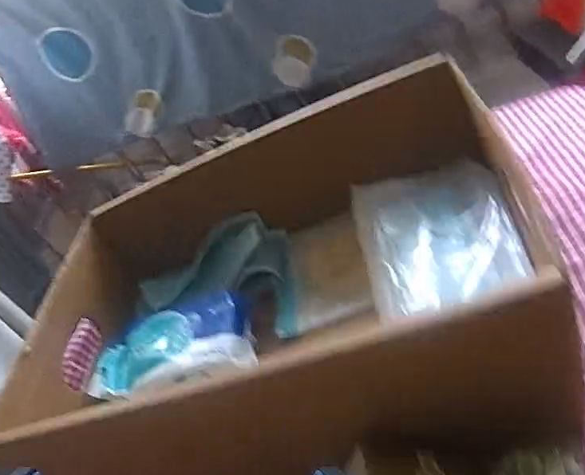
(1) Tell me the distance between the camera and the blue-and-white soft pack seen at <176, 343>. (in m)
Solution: 0.434
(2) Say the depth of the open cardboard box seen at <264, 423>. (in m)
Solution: 0.274
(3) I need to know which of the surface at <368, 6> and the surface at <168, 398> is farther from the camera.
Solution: surface at <368, 6>
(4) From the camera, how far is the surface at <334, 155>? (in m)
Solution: 0.483
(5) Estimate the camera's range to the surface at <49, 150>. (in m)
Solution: 2.057
